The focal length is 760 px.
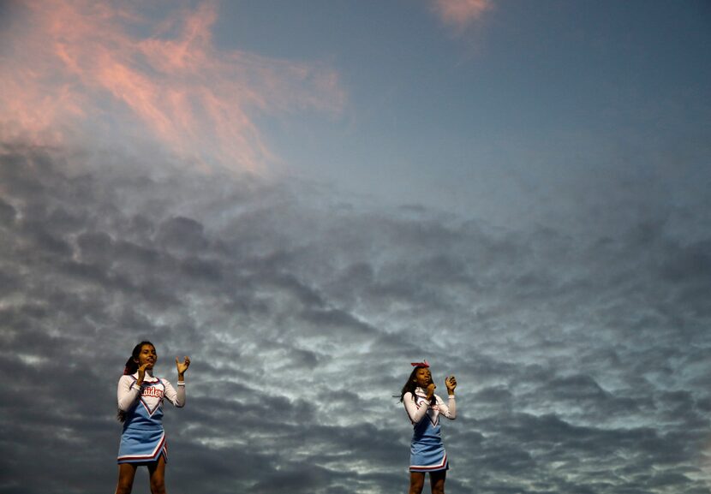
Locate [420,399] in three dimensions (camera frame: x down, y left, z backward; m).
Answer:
(3.14, -1.33, -15.64)

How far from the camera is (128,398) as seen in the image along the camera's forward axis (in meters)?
13.1

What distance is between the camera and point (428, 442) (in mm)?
15297

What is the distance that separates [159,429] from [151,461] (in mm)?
637

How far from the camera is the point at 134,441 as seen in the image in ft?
42.8

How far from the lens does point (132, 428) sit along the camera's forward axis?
1318 cm

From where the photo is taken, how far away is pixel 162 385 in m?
13.8

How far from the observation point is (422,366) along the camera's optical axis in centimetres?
1593

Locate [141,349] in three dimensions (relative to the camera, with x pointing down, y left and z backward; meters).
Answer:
(1.85, 3.85, -13.67)

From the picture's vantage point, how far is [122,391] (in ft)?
43.3

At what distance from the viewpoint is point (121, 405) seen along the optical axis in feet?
42.9

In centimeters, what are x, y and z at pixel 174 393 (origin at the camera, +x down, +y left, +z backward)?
(266, 329, -1376)

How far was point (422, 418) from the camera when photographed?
15.4 m

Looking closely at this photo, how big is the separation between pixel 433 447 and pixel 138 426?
5.78 m
